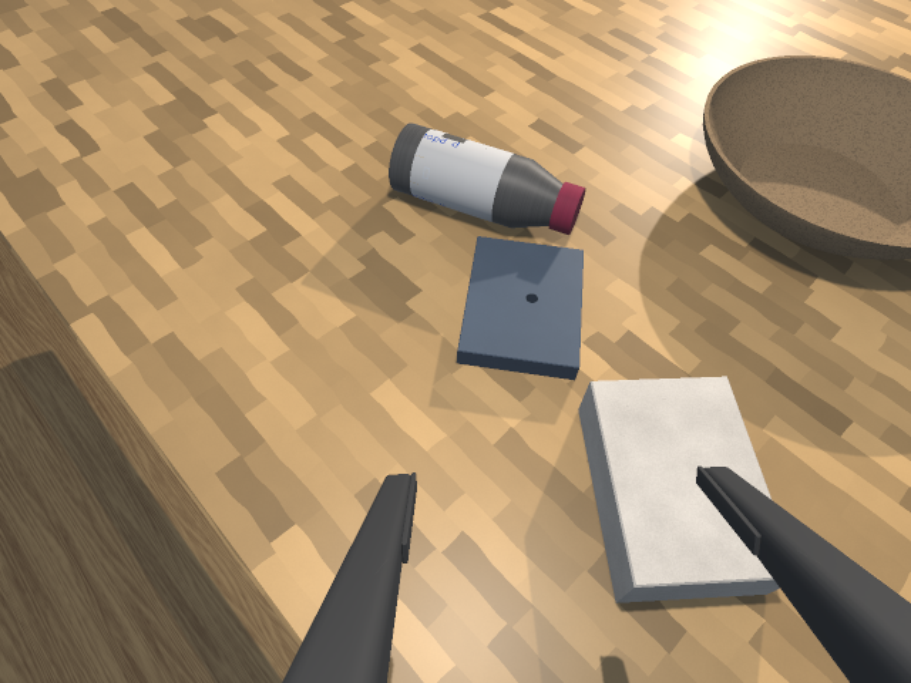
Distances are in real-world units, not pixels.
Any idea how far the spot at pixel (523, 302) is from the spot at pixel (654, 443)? 4.3 inches
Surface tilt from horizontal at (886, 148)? 40 deg
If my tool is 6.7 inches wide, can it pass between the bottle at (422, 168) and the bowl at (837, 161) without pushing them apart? no
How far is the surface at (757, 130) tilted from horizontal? 39 deg
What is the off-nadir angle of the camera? 34 deg
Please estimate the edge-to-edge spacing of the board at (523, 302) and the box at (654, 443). 0.7 inches
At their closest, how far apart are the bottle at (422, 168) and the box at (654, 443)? 4.4 inches
